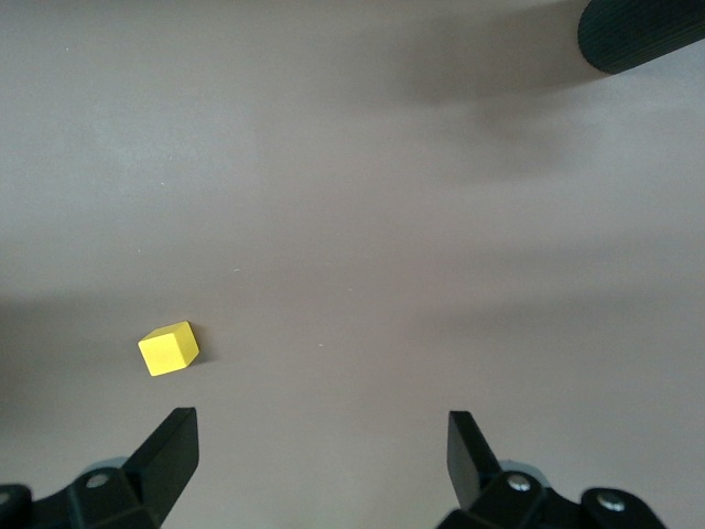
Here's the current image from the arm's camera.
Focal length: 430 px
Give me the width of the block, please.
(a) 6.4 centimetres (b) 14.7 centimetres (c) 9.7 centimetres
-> a
